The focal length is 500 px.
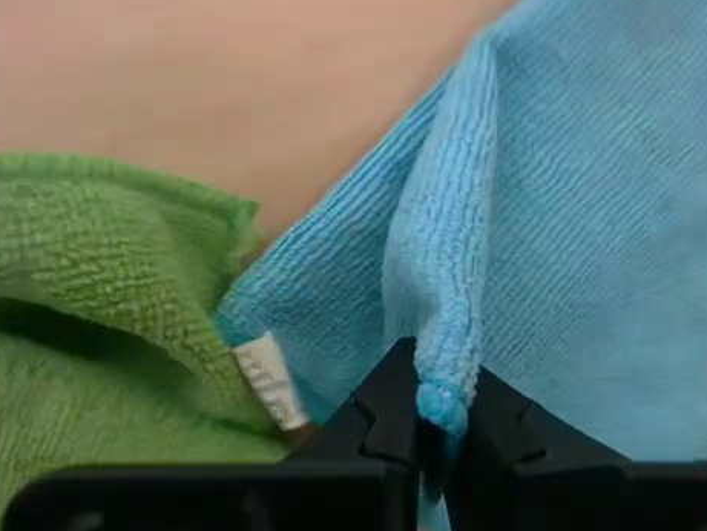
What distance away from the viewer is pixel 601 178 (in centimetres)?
13.0

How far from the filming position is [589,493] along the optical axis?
0.039m

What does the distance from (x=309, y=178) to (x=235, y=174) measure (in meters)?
0.018

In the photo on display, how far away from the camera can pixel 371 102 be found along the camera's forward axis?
5.01 inches

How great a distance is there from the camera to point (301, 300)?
116mm

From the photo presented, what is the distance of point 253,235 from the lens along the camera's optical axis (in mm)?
121

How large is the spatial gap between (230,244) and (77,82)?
52 millimetres

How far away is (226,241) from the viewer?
0.379 feet

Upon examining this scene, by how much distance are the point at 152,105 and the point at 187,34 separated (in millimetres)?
19

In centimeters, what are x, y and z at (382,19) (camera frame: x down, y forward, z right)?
(-6.3, 12.6, 0.8)

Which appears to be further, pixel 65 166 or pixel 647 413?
pixel 647 413

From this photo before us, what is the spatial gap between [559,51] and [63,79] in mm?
121

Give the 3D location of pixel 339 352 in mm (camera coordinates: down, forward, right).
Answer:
(21, 120, -3)

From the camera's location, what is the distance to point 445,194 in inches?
4.02

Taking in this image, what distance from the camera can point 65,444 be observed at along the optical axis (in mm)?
109

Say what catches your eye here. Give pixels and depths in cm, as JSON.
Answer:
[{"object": "blue towel", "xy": [620, 192], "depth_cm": 13.2}]

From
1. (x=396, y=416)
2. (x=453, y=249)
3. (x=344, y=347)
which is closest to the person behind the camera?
(x=396, y=416)
